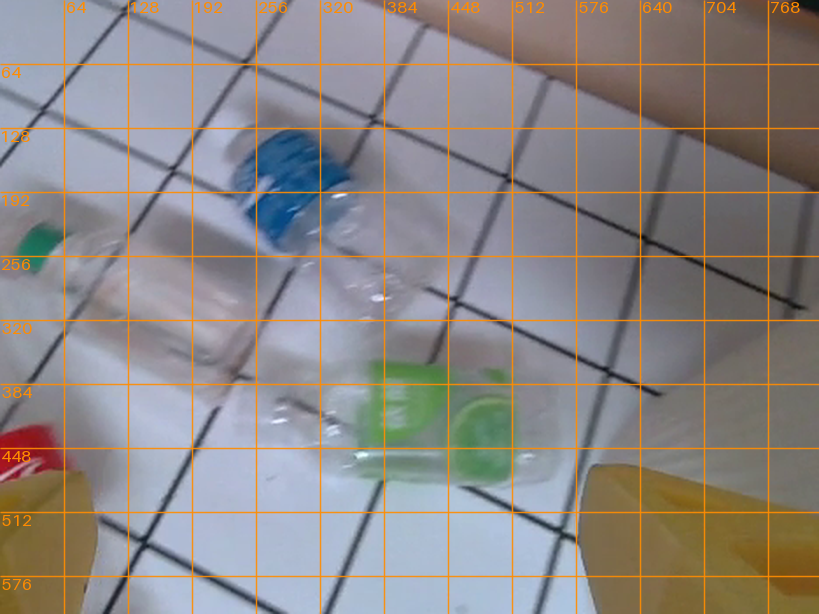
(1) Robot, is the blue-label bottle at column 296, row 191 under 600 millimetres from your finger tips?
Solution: Yes
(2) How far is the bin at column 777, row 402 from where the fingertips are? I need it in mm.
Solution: 220 millimetres
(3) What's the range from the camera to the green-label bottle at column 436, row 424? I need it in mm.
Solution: 337 millimetres
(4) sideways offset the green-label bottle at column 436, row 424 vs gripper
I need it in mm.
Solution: Right 53 millimetres
